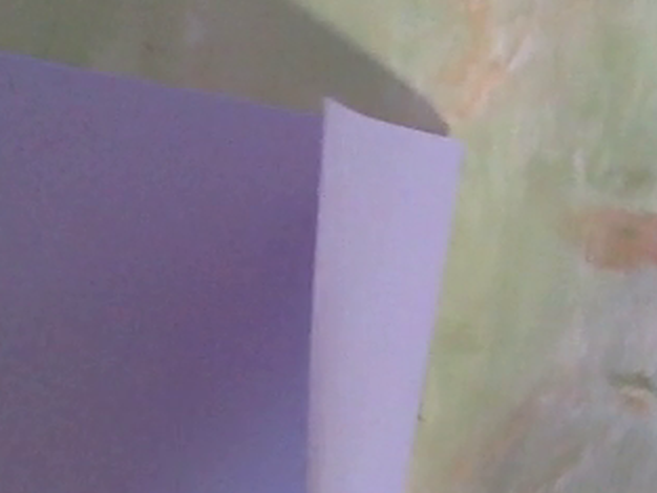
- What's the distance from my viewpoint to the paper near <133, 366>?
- 10.2 cm
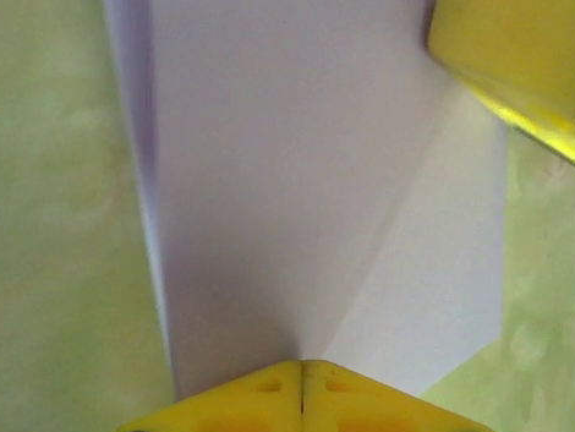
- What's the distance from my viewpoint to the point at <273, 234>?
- 8.5 cm
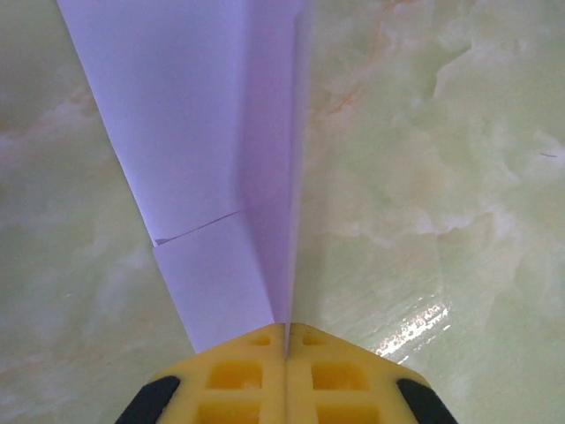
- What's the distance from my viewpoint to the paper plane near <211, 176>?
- 10.9 cm
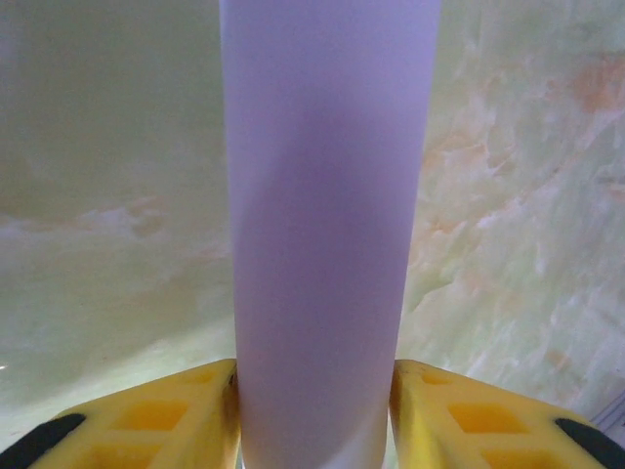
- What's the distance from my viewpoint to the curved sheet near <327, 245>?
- 5.9 cm
